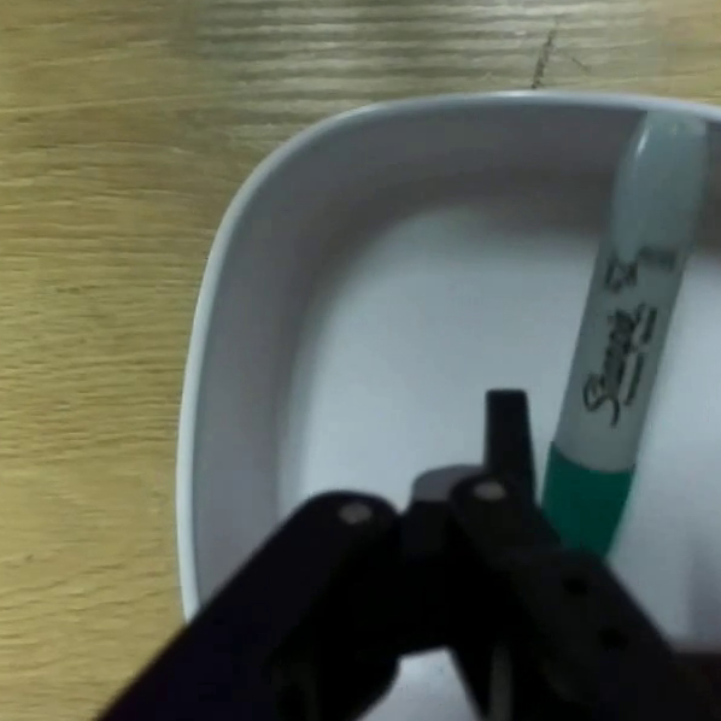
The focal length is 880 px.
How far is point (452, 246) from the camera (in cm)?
25.9
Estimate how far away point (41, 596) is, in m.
0.275
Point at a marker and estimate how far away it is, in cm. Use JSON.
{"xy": [660, 179], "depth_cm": 19.9}
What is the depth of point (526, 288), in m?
0.259
